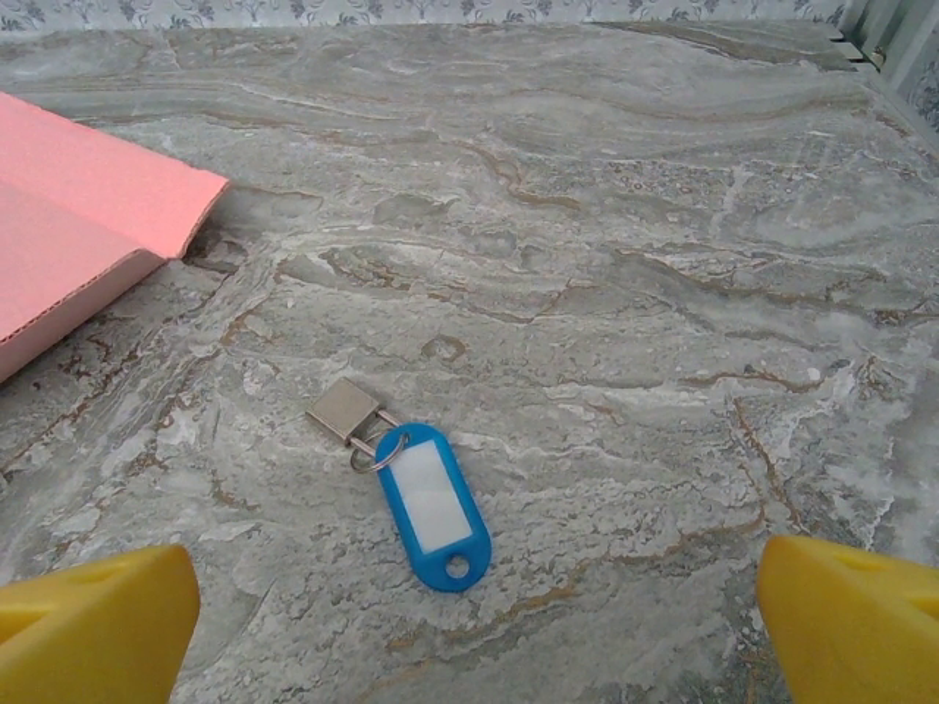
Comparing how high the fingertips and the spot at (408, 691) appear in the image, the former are higher.
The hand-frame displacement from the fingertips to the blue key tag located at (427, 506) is 0.013 m to the left, 0.033 m down and 0.055 m forward.
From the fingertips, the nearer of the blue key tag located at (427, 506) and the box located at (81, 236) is the blue key tag.
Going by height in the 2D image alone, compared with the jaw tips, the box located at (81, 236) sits higher.
